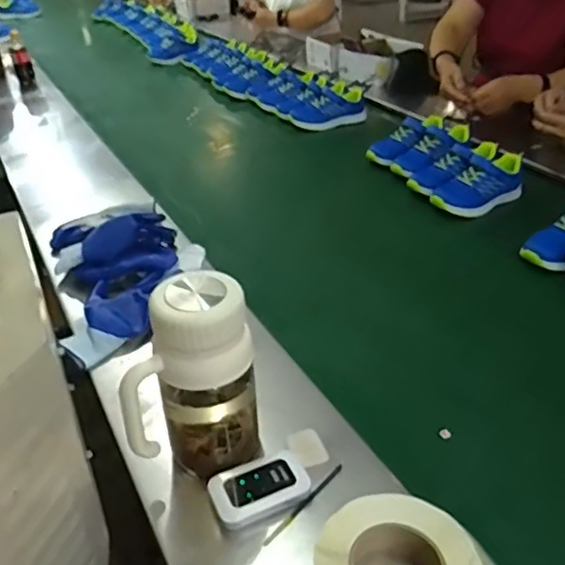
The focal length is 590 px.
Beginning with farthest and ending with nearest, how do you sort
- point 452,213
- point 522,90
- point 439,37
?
point 439,37, point 522,90, point 452,213

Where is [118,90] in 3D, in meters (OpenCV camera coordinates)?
(-0.548, -0.644, 1.970)

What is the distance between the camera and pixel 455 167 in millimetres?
1184

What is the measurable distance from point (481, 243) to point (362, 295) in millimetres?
284

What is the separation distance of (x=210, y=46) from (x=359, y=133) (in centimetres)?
84.9

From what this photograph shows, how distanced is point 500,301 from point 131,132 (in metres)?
1.110

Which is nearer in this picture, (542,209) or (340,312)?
(340,312)

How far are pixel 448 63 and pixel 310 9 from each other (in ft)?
3.207

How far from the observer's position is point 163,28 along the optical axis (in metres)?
2.350

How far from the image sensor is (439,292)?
3.045 ft

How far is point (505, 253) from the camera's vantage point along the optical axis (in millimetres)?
1024

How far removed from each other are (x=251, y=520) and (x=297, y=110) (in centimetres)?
123.8

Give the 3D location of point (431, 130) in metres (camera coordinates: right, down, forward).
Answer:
(0.331, -0.339, 1.312)

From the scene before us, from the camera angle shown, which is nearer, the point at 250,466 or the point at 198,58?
the point at 250,466

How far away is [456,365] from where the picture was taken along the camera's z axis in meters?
0.791

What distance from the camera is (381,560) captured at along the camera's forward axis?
1.752 feet

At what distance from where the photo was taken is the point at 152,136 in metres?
1.584

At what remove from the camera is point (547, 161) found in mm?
1450

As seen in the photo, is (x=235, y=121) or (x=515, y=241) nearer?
(x=515, y=241)

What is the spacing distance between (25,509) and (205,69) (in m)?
1.674

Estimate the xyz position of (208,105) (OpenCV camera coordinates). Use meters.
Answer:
(-0.221, -0.528, 1.752)

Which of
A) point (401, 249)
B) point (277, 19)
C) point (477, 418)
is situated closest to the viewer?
point (477, 418)

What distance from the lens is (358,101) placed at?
5.191 feet
